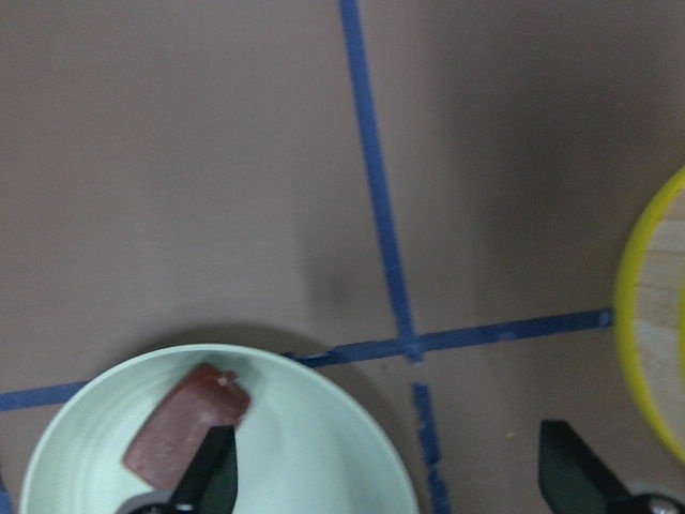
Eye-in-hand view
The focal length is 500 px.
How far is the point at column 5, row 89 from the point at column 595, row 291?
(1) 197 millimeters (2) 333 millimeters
2
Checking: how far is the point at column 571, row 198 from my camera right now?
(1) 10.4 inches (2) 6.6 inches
1
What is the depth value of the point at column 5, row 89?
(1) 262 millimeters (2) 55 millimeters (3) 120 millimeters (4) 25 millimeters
1
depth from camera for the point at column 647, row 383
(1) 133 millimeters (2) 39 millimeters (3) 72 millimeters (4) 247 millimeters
4
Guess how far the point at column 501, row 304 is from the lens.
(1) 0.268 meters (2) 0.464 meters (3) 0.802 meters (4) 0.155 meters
1
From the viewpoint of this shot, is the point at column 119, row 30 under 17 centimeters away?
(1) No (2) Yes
1
